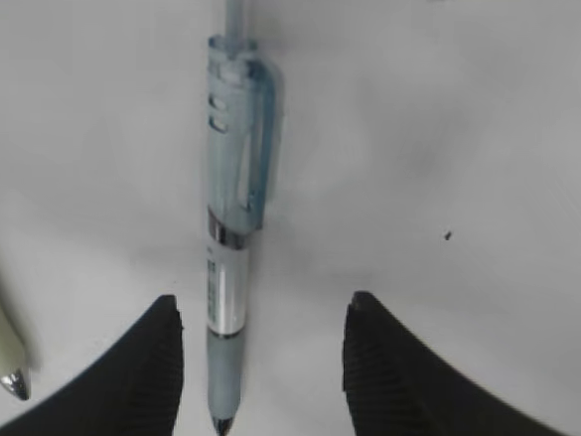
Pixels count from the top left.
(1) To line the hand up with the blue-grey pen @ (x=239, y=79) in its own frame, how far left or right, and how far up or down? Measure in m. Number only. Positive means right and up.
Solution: (-0.004, 0.054)
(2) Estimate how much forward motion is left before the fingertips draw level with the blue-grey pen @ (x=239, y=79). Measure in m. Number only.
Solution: 0.012
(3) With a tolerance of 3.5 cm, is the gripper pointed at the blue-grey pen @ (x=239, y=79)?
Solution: No
